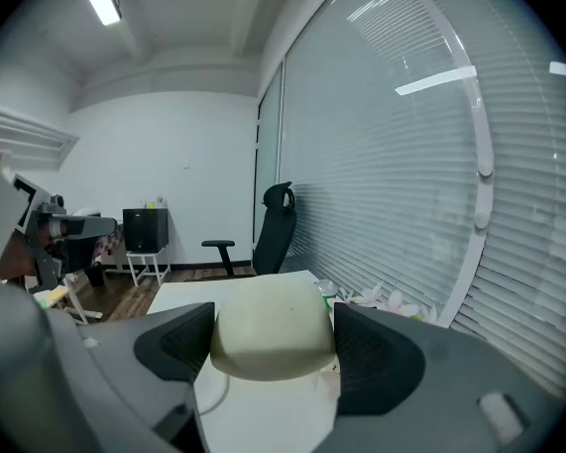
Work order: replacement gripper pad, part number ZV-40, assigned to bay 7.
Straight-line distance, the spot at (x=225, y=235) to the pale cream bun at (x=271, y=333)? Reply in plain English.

About 210.2cm, straight-line.

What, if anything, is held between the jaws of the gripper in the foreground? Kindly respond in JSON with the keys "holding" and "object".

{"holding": true, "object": "pale cream rounded object"}

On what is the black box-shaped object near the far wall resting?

A small white stand

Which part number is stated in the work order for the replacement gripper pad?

ZV-40

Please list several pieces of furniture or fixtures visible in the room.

Office chair, white table, window blinds, ceiling light

